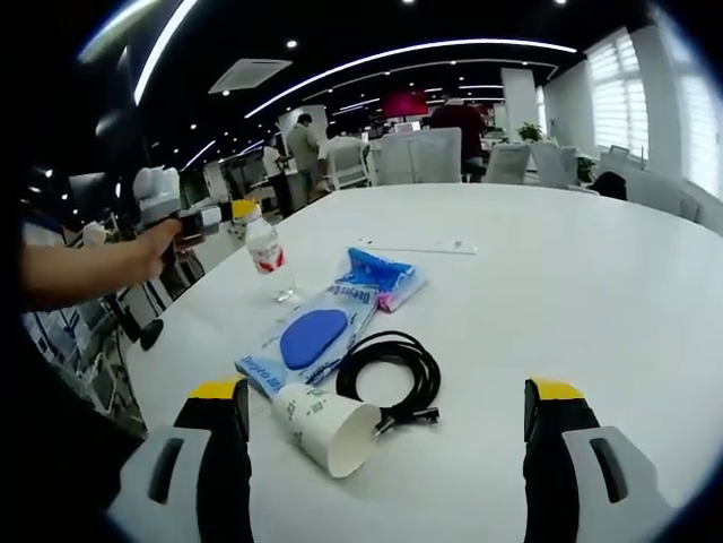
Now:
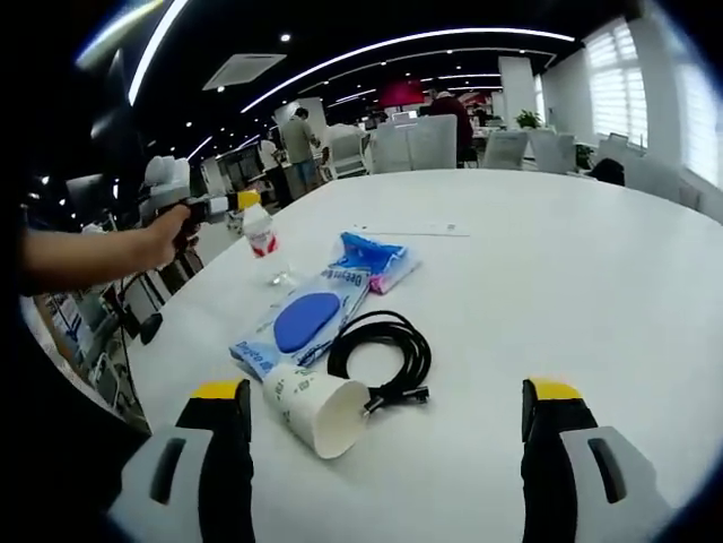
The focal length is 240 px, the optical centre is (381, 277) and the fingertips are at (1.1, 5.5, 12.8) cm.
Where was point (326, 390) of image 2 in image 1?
[340, 413]
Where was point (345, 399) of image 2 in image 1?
[358, 422]
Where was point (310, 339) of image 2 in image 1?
[317, 357]
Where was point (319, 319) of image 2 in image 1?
[326, 336]
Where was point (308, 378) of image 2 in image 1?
[321, 400]
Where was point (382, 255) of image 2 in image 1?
[390, 272]
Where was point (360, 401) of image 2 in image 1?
[372, 421]
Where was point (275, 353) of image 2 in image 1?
[282, 370]
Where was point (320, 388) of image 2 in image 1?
[333, 411]
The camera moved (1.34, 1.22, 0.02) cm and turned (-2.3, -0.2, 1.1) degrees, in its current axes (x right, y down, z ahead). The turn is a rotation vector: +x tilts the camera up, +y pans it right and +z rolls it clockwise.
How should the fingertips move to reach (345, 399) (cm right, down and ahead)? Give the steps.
In image 1: (358, 422)
Lens distortion: too large to triangulate
Depth ≈ 17.4 cm
Right of the camera ≈ -3.0 cm
Down from the camera ≈ 9.8 cm
From the fingertips = (right, down, depth) - fingertips = (-3.0, 9.8, 17.4) - (1.1, 5.5, 12.8) = (-4.1, 4.3, 4.6) cm
Between the fingers? no
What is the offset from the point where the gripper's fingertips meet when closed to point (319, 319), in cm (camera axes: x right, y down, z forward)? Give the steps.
In image 1: (326, 336)
Lens distortion: small
Corrected for the turn = (326, 336) rotated by (2.3, 0.2, -1.1) degrees = (328, 327)
Disparity in x = 328 - 319 = 9 px, too small to triangulate
Depth ≈ 31.3 cm
Right of the camera ≈ -8.5 cm
Down from the camera ≈ 5.7 cm
From the fingertips = (right, down, depth) - fingertips = (-8.5, 5.7, 31.3) - (1.1, 5.5, 12.8) = (-9.6, 0.2, 18.5) cm
Between the fingers? no
